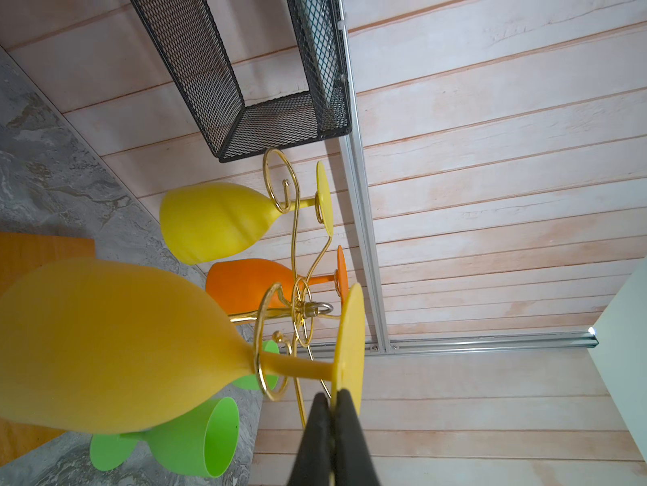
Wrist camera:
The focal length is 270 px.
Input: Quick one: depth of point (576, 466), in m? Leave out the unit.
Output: 0.596
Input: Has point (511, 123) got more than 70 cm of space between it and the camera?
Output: No
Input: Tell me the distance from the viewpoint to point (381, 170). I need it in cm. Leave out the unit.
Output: 44.1
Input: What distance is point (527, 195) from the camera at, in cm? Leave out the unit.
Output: 46.1
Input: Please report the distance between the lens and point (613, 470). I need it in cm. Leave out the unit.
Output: 58.0
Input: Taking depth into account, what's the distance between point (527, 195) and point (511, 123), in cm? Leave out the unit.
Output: 14.4
